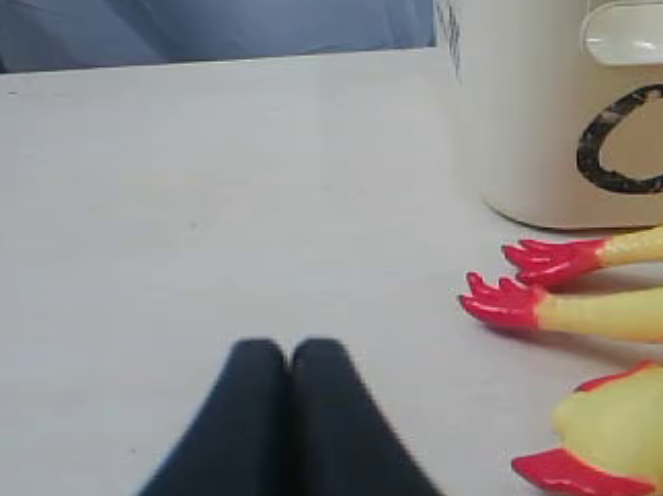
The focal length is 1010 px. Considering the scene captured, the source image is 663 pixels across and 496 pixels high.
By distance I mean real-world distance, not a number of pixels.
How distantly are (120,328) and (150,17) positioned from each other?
1.559 ft

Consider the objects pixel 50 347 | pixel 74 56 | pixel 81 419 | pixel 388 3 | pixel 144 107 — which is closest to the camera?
pixel 81 419

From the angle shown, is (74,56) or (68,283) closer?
(68,283)

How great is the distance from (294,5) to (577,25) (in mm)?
439

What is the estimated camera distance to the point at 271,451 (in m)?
0.093

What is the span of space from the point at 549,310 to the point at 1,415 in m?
0.218

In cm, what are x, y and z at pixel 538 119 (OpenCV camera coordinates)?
(9.3, -5.8, 45.5)

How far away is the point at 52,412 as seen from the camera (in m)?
0.406

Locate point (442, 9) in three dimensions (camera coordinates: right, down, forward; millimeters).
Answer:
(62, -133, 555)

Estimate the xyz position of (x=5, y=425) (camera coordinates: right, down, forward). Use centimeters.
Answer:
(-12.8, 6.9, 40.2)

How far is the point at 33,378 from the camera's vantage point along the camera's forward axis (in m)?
0.424

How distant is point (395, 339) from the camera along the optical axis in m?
0.433

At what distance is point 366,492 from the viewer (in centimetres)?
8.6

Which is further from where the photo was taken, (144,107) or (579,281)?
(144,107)

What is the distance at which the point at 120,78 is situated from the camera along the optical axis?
669 mm

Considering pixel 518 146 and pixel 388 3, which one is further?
pixel 388 3

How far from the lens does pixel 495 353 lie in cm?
42.3

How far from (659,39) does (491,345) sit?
0.547ft

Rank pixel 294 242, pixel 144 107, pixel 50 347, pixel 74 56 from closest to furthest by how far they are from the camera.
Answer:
pixel 50 347
pixel 294 242
pixel 144 107
pixel 74 56

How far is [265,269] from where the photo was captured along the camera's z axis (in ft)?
1.572

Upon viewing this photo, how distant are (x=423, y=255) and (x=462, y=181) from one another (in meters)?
0.071

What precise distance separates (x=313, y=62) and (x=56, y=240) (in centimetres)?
24.1

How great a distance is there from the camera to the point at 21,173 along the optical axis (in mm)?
567
